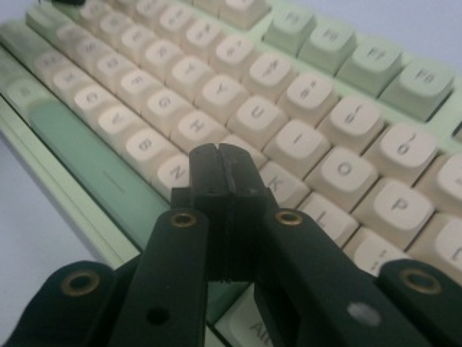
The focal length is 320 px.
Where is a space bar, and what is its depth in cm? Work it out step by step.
Position in the image: (121, 191)
Edges: (83, 185), (114, 153)
Apparent span = √((114 − 83)² + (185 − 153)²) = 45 px
Real span ≈ 1.7 cm
Distance = focal length × real span / apparent span = 320 × 1.7 / 45 = 12.1 cm
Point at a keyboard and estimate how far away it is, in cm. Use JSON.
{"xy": [110, 83], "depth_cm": 14.4}
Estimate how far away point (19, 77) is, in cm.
15.2
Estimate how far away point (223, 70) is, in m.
0.14
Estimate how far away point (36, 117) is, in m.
0.14
